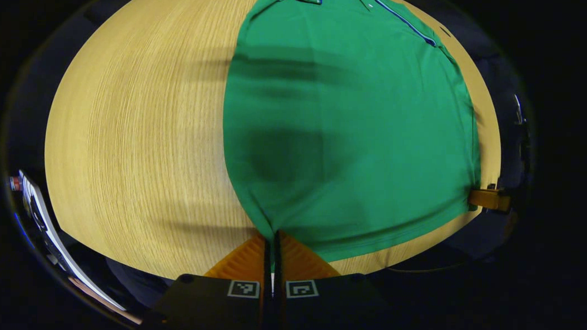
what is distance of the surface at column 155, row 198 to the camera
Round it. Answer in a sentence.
It's 11 cm away.

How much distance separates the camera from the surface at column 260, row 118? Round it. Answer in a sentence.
It's roughly 12 cm from the lens.

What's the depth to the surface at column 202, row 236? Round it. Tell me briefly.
12 cm.

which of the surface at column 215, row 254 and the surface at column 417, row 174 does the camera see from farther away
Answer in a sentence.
The surface at column 417, row 174 is farther.

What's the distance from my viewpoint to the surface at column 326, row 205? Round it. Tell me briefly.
14 cm.

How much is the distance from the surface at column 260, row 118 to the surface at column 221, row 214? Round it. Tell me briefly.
Roughly 9 cm in a straight line.

